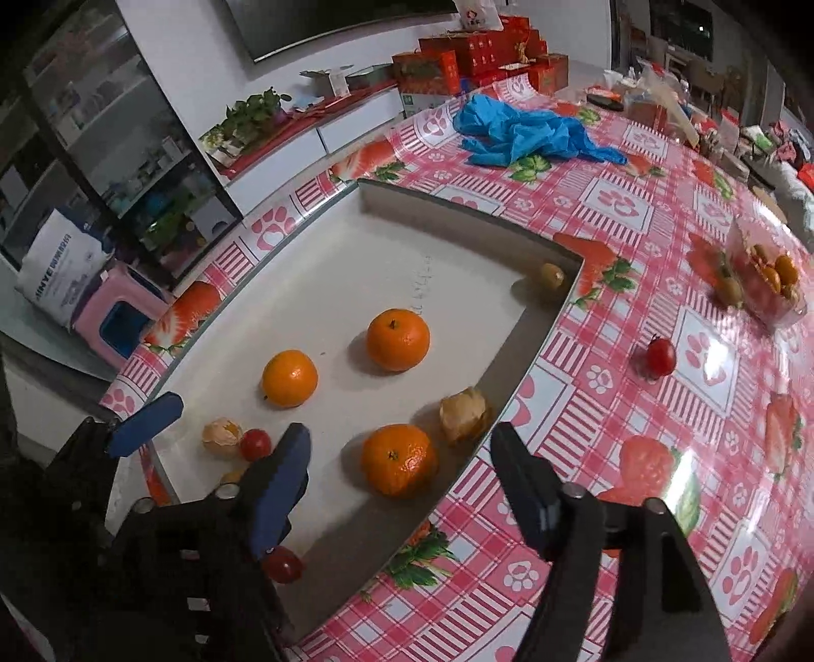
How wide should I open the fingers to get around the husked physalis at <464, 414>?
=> Approx. 2.7 cm
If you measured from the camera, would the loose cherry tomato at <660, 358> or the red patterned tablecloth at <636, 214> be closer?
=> The loose cherry tomato
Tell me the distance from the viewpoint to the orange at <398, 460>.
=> Approx. 14.0 cm
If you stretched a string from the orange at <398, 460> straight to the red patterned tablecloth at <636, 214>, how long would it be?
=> Approx. 31.3 cm
